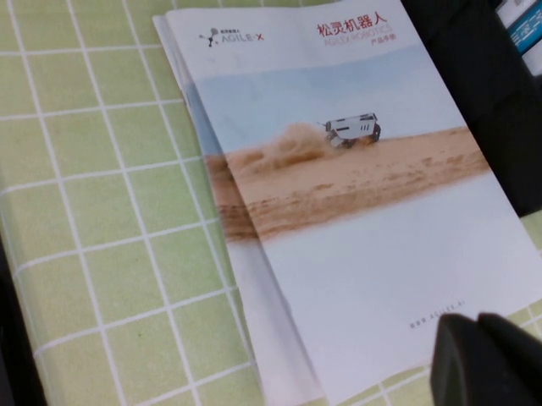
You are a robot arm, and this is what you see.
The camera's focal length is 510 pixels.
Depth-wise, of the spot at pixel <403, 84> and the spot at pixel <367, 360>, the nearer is the spot at pixel <367, 360>.
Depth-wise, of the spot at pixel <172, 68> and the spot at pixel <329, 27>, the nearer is the spot at pixel <172, 68>.
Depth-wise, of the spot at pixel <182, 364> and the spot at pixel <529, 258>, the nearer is the spot at pixel <182, 364>.
